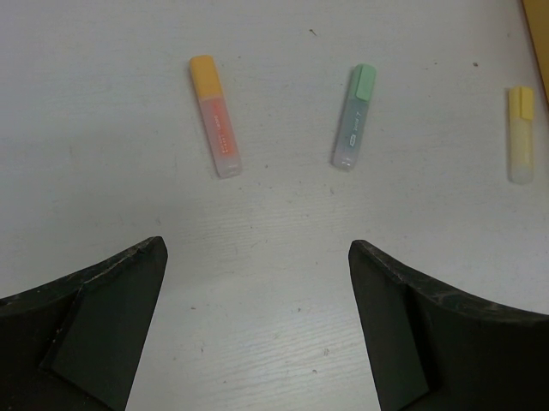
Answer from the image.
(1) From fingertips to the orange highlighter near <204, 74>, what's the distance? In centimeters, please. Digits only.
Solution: 22.2
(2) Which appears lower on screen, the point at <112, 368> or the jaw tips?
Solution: the point at <112, 368>
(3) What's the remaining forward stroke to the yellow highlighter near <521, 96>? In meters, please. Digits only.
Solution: 0.268
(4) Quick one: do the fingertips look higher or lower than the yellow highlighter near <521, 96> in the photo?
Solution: lower
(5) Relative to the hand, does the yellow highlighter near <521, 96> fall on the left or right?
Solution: right
